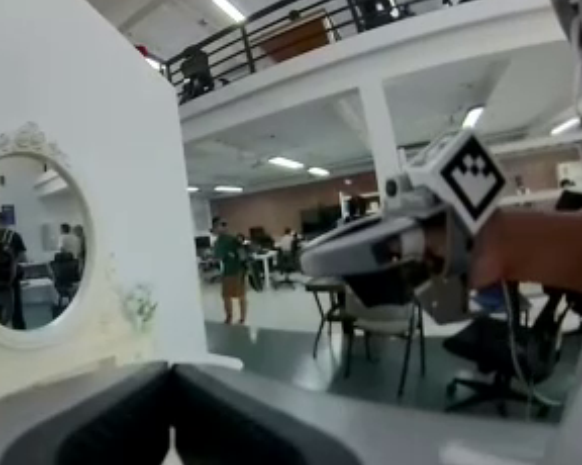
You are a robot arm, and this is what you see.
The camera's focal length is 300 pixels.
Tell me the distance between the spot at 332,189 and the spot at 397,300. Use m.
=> approximately 6.598 metres
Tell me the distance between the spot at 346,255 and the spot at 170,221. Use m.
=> approximately 1.258 metres
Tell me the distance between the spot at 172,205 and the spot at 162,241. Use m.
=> approximately 0.206 metres
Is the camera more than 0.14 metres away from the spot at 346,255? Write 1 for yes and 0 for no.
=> 1
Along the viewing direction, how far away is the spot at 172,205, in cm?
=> approximately 140.0 centimetres
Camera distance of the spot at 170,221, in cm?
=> approximately 137.5 centimetres
